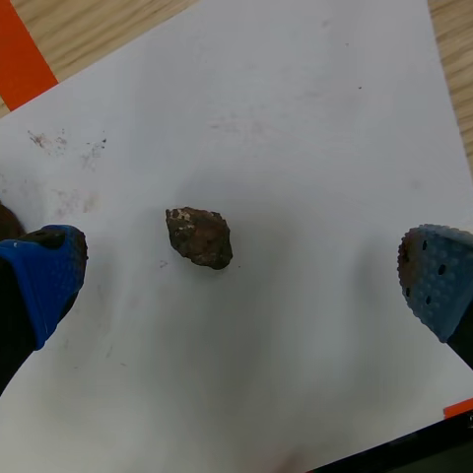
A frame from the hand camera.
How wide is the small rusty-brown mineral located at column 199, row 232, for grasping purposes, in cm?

2.0 centimeters

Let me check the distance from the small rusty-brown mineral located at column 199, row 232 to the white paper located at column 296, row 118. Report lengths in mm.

53 millimeters

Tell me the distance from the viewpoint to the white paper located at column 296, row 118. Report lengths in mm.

136 millimeters

